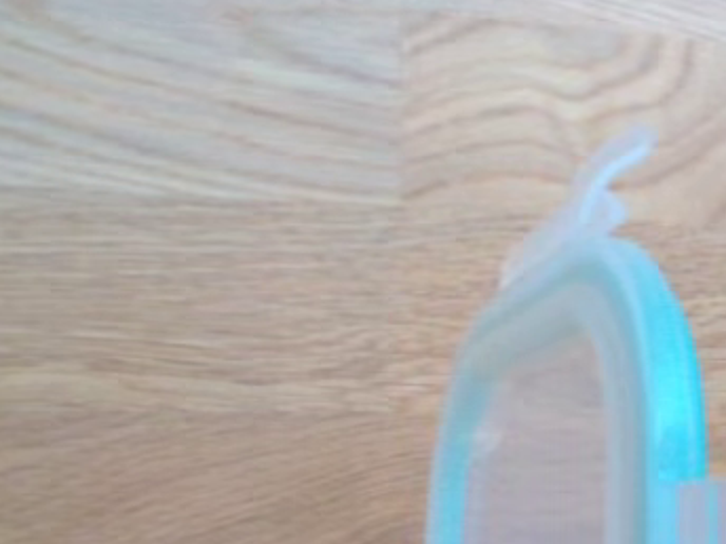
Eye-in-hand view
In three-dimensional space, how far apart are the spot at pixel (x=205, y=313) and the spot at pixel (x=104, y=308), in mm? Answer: 23 millimeters
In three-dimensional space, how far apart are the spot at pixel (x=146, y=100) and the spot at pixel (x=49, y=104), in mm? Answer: 21 millimeters
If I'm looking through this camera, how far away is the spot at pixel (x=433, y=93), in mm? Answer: 314 millimeters
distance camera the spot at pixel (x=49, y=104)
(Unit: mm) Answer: 288 millimeters
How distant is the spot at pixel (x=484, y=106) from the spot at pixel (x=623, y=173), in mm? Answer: 41 millimeters
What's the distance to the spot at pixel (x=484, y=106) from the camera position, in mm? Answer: 317 millimeters
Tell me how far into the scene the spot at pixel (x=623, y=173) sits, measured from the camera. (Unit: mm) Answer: 325 millimeters
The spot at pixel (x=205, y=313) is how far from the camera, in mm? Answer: 292 millimeters
